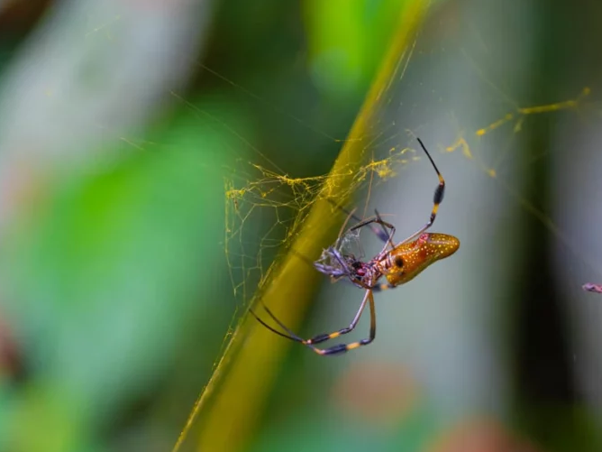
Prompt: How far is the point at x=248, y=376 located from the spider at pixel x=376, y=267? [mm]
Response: 56mm

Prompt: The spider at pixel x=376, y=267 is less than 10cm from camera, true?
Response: nope

